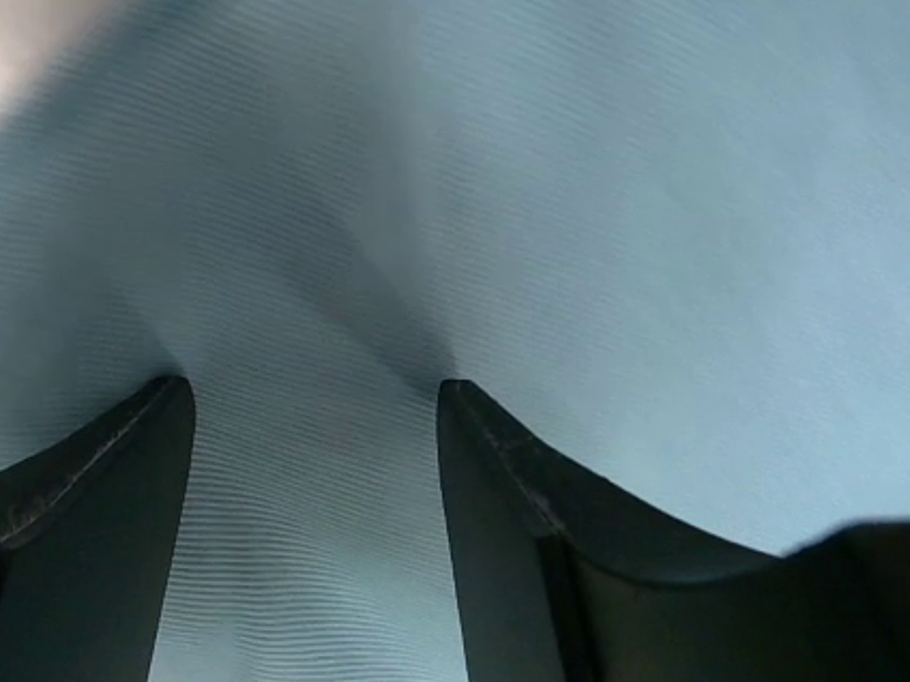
fingertip advance needed to reach the fabric at 597,93 (mm)	35
